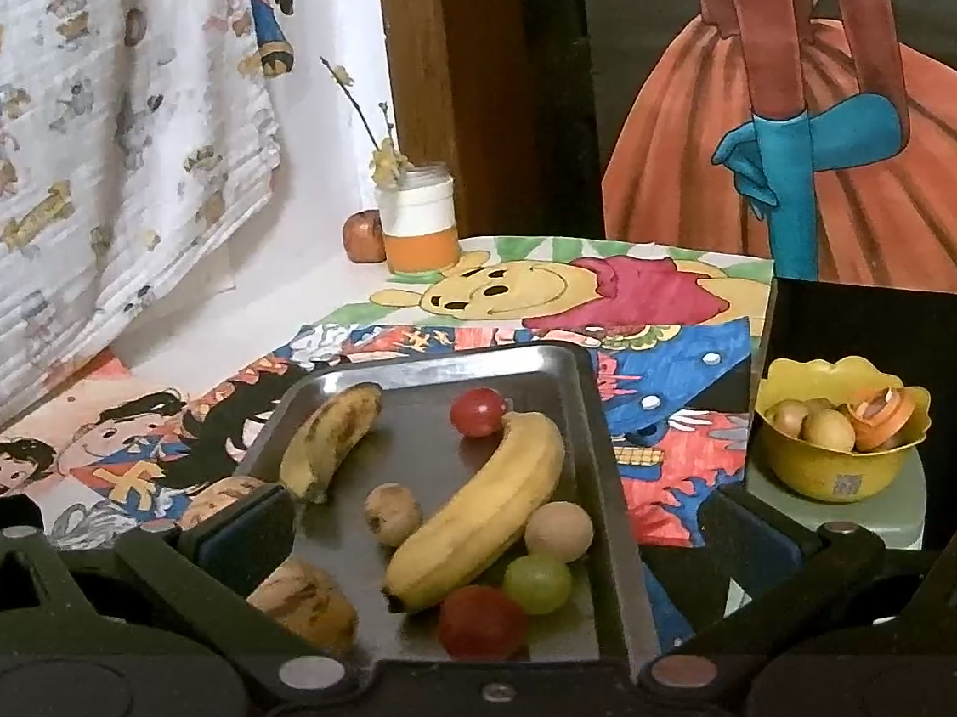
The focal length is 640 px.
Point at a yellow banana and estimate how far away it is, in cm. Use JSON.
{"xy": [484, 508], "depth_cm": 25.0}
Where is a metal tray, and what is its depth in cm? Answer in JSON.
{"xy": [578, 371], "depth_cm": 38.0}
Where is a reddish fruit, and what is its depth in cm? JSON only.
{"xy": [365, 234], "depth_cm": 69.0}
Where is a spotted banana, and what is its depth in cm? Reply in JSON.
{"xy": [331, 431], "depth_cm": 33.6}
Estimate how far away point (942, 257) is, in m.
0.666
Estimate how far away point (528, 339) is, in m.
0.448
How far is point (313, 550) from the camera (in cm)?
28.0
